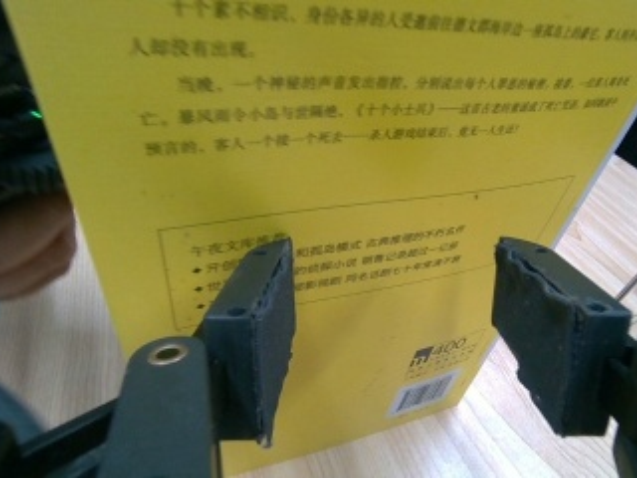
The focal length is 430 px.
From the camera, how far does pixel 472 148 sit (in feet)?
0.37

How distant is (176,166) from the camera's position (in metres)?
0.09

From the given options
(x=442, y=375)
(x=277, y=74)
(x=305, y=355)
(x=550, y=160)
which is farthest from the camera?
(x=442, y=375)

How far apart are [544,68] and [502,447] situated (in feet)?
0.62

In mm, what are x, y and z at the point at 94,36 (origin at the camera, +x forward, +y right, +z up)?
(74, -36, 33)

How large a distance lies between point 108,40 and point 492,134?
3.53 inches

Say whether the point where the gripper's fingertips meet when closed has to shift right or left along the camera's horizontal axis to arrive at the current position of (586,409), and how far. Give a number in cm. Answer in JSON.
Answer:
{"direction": "right", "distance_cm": 2.6}

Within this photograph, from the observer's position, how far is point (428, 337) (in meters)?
0.17

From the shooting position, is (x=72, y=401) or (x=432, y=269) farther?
(x=72, y=401)

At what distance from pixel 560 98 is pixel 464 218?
0.04 meters

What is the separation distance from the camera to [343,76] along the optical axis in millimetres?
90

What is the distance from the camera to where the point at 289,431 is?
18.6 cm

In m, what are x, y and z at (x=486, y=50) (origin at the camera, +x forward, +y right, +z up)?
(0.095, 0.038, 0.043)

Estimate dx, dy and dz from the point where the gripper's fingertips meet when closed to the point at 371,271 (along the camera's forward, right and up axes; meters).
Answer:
(0.023, -0.003, -0.004)

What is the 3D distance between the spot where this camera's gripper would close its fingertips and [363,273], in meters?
0.02

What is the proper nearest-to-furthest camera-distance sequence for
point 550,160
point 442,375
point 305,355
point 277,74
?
point 277,74
point 550,160
point 305,355
point 442,375

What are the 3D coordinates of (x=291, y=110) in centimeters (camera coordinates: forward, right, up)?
(9.2, -0.5, 2.7)

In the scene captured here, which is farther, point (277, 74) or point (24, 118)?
point (24, 118)

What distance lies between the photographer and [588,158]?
0.12 metres

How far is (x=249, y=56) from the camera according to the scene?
7.9 cm

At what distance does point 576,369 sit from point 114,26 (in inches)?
3.66

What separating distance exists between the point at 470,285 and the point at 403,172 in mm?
67

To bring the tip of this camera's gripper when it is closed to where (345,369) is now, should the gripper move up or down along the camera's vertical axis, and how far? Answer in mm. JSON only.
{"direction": "down", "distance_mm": 44}

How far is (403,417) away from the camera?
215mm

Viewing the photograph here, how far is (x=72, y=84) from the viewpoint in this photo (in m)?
0.08

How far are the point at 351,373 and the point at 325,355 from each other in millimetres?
20

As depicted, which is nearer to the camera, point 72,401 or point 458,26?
point 458,26
